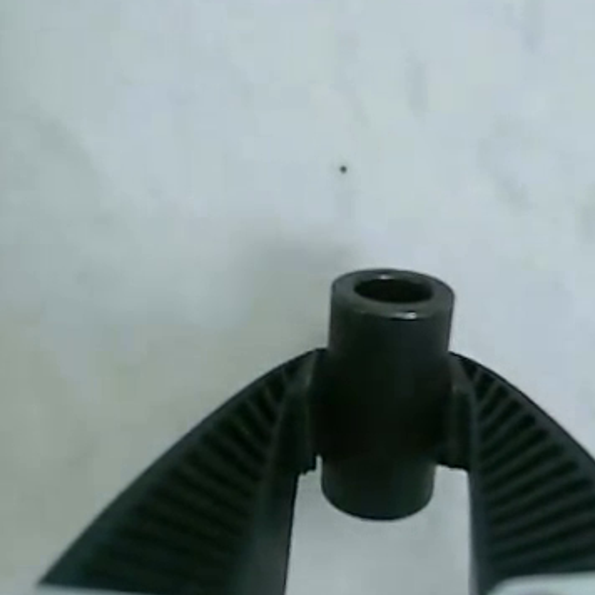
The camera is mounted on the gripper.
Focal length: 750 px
How long is the black sleeve physically? Don't use digits.
Answer:
four centimetres
More than 1 centimetre wide: is that true of the black sleeve? Answer yes or no.
Answer:
yes
